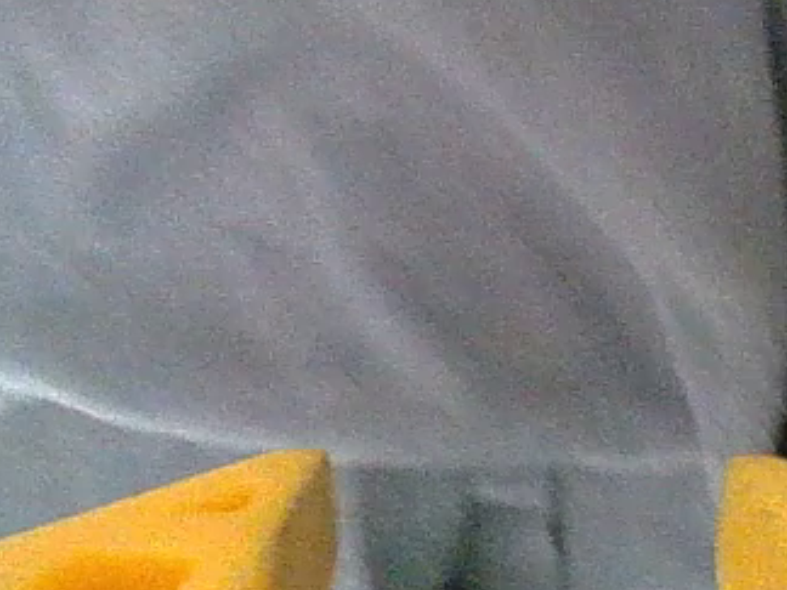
How far ahead, along the approach direction, is the spot at [450, 61] from the gripper fingers? Answer in a sentence.
Along the tool axis, the spot at [450, 61] sits beyond the tool tip by 8.2 centimeters.
how far left or right do the fingers have to go to be in line with the spot at [450, 61]
Answer in a sentence.
Measured left/right from the fingertips, the spot at [450, 61] sits 1.3 centimeters left.
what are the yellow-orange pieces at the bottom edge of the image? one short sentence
They look like the gripper's two fingers.
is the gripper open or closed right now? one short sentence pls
The gripper is open.
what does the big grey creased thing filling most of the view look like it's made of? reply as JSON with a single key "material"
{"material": "thin fabric"}
